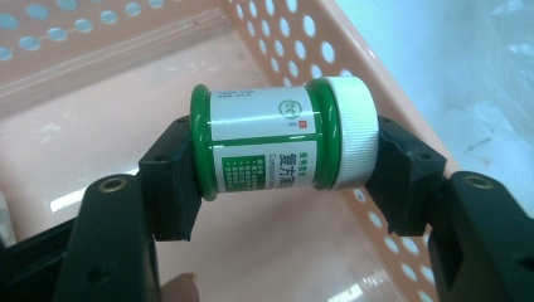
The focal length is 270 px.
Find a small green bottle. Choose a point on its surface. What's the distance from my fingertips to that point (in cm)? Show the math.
Where the fingertips would meet: pixel (279, 139), depth ~ 10.8 cm
Small green bottle: pixel (287, 136), depth ~ 7.4 cm
Forward = object depth - fingertip depth = 7.4 - 10.8 = -3.4 cm
Right of the fingertips ~ 0.1 cm
Down from the fingertips ~ 0.1 cm
Distance = sqrt(forward**2 + right**2 + down**2) = sqrt((-3.4)**2 + 0.1**2 + 0.1**2) = 3.4 cm
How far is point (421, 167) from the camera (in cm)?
6.3
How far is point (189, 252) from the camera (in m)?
0.150
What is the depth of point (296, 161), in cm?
7.6
